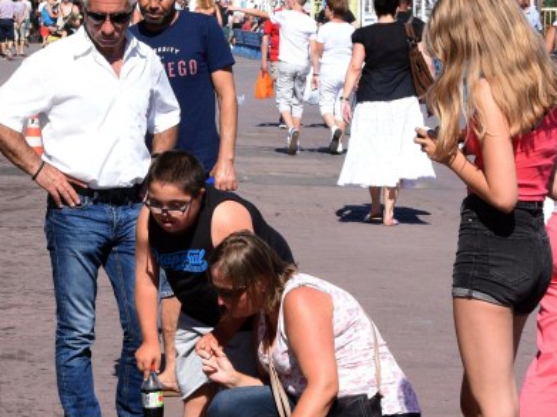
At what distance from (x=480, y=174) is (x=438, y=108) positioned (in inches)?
9.7

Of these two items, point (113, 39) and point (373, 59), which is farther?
point (373, 59)

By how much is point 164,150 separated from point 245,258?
1.43m

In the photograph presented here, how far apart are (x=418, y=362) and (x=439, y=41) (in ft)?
13.6

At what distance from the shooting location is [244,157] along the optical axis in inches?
858

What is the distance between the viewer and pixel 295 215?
53.2 ft

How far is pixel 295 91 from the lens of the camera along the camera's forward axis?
73.9 feet

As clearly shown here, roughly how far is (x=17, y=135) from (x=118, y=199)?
0.45 meters

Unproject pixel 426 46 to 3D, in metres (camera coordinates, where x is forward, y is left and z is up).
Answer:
(5.93, -0.45, 0.50)

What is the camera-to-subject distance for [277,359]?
6334 mm

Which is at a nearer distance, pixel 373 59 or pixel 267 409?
pixel 267 409

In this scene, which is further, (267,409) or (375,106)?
(375,106)

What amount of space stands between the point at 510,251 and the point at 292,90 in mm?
16738

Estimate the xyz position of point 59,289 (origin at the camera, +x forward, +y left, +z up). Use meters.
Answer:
(7.15, 0.83, -0.31)

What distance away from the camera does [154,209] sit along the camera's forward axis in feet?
21.7

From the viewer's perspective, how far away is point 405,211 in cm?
1705

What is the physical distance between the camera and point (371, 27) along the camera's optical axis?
15.6 meters

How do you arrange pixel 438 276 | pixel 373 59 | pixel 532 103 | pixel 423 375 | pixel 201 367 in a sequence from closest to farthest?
pixel 532 103 < pixel 201 367 < pixel 423 375 < pixel 438 276 < pixel 373 59

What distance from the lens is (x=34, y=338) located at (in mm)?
10185

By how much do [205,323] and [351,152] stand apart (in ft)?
29.2

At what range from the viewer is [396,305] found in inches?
455

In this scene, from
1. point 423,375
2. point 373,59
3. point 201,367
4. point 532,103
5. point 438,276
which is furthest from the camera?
point 373,59

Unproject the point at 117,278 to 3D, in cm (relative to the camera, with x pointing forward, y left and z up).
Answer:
(728, 62, -27)
